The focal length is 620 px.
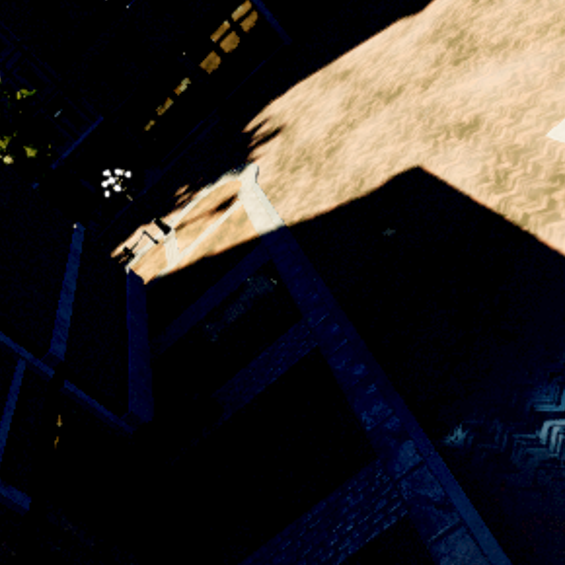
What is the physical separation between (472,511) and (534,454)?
120 centimetres

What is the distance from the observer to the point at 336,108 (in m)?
23.3

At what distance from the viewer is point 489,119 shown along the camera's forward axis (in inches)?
624

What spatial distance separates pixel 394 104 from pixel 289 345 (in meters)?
9.56

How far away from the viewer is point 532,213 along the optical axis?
12.6 metres

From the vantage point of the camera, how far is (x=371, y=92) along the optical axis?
22.1m

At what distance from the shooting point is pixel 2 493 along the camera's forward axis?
992cm

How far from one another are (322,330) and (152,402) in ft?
19.4

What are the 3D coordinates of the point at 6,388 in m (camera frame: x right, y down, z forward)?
(-5.67, 2.18, 12.26)

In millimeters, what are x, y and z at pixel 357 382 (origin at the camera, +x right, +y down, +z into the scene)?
(1401, 1976, 12328)

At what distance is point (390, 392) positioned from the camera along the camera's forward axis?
37.9 ft

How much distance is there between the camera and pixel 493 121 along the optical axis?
15.7 meters

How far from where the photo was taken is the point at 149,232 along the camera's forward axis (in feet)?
94.4

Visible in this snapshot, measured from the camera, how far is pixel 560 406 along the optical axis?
9424mm

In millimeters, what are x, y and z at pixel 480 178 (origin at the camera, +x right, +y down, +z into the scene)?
(4360, -2326, 14485)
